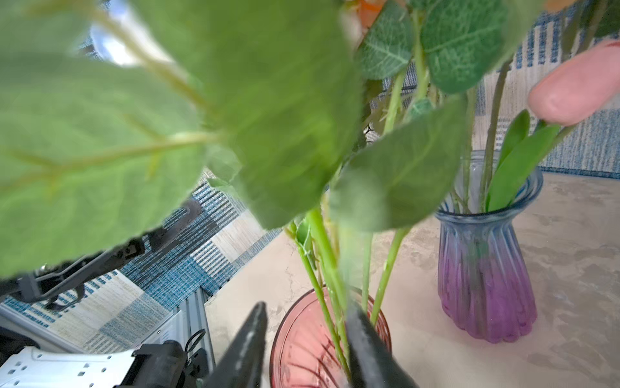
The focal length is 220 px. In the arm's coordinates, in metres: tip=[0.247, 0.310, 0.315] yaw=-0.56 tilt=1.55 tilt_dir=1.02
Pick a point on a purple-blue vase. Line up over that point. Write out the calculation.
Purple-blue vase: pixel (486, 262)
Spot straight below the gripper: below the picture
Error right in the picture ≈ 0.139 m
Error up in the picture ≈ 0.107 m
Picture right, in the arm's axes = (cos(yaw), sin(yaw)) = (cos(-0.56), sin(-0.56)) = (0.847, -0.531)
Picture up, in the arm's axes = (-sin(yaw), cos(yaw)) = (0.531, 0.847)
Move = error right × picture right + error up × picture up = 0.139 × (0.847, -0.531) + 0.107 × (0.531, 0.847) = (0.175, 0.017) m
New position = tip + move = (0.247, 0.310) + (0.175, 0.017) = (0.422, 0.327) m
Length of the move = √(0.175² + 0.017²) = 0.176 m
Lined up to begin with (within 0.02 m)? 0.176 ≥ 0.02, so no
